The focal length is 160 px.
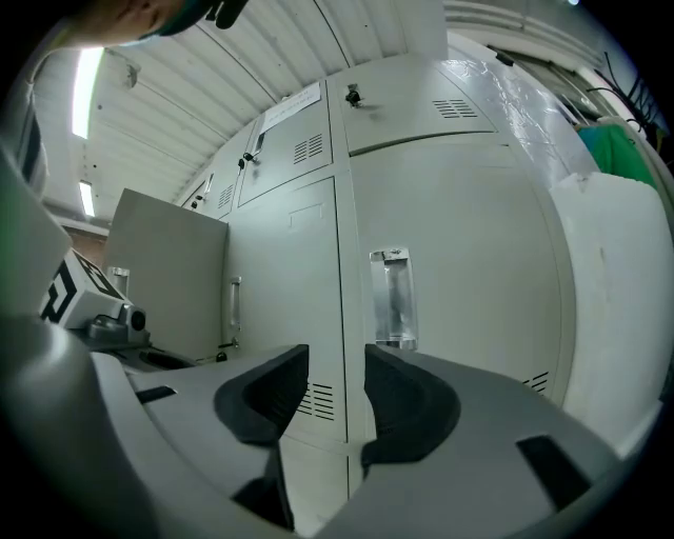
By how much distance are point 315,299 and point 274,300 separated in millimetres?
78

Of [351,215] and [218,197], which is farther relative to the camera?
[218,197]

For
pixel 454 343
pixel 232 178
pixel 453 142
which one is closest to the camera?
pixel 454 343

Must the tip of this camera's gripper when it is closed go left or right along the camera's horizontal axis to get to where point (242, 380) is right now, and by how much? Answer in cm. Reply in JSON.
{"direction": "left", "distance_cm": 2.8}

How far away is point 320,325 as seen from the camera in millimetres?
207

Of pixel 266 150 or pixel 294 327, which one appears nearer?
pixel 294 327

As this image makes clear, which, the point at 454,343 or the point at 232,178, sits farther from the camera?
the point at 232,178

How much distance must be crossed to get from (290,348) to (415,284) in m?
0.142

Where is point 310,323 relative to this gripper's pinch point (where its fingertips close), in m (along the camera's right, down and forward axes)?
(-0.028, 0.029, 0.108)

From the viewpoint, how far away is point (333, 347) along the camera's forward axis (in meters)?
0.196

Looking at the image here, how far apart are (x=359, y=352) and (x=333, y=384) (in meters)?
0.064

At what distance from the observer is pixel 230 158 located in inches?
17.58

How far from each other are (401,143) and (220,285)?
454mm

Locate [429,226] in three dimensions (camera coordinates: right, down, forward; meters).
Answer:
(0.110, -0.045, 0.168)

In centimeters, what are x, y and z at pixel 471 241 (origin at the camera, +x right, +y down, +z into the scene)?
(15.3, -2.7, 14.6)

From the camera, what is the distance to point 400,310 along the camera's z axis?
0.166 metres

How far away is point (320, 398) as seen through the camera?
18.9 centimetres

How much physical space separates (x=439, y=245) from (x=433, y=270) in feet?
0.095

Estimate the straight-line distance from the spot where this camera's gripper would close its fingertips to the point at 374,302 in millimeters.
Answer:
92

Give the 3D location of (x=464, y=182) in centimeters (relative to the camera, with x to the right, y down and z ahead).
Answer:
(16.5, -10.6, 15.6)

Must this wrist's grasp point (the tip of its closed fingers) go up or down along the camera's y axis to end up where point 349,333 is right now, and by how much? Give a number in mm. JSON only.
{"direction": "down", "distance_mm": 33}

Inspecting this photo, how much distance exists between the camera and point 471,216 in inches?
5.88

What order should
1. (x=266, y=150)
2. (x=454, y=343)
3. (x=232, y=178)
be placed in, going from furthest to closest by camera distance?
(x=232, y=178) > (x=266, y=150) > (x=454, y=343)

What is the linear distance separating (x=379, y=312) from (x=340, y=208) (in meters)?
0.151

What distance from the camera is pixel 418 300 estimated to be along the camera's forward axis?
16.1 cm

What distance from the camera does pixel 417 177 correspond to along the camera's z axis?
0.182 m

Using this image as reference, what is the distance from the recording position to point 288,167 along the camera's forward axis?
292 millimetres
